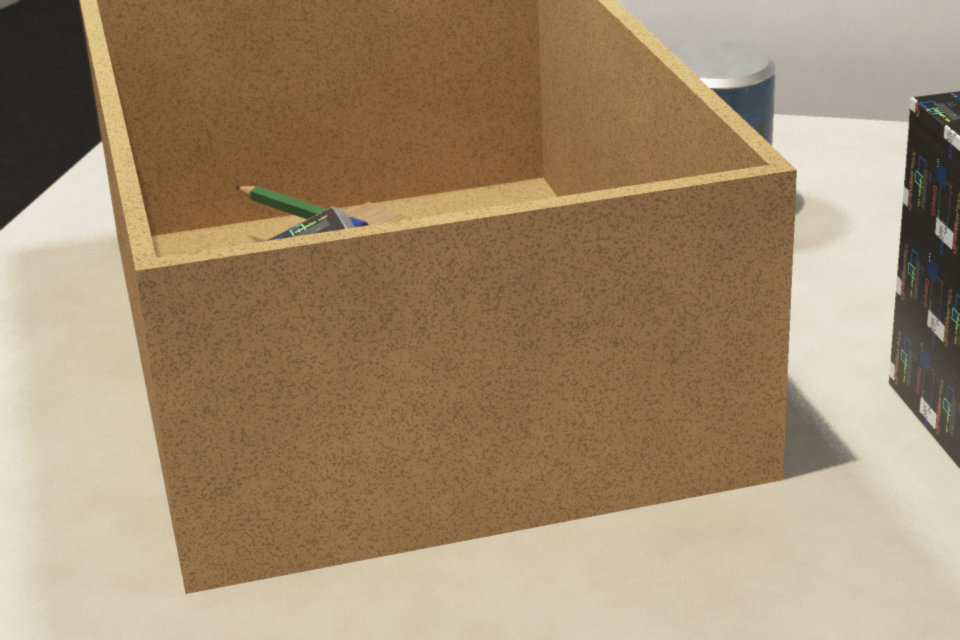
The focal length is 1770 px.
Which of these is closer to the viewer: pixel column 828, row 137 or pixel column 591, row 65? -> pixel column 591, row 65
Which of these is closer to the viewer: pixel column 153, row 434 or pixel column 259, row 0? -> pixel column 153, row 434
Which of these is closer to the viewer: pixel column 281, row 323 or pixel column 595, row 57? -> pixel column 281, row 323
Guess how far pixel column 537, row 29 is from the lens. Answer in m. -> 1.169
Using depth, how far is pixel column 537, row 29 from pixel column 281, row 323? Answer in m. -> 0.454
